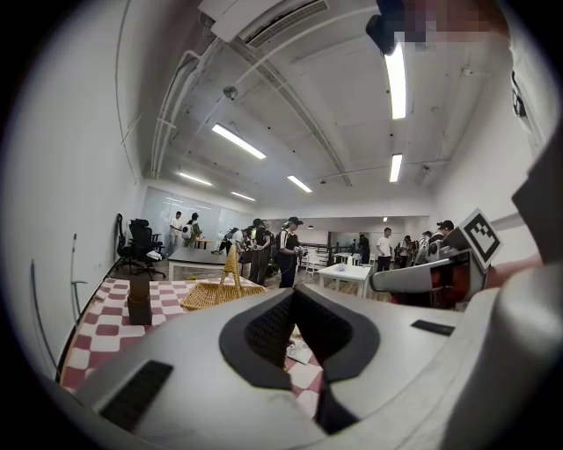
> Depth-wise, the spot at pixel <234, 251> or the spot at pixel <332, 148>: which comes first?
The spot at pixel <234, 251>
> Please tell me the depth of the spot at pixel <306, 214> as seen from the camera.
5.44 meters
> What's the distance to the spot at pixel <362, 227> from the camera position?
4.58 meters
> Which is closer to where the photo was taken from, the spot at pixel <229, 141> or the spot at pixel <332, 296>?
The spot at pixel <332, 296>
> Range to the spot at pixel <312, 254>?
4.28 meters
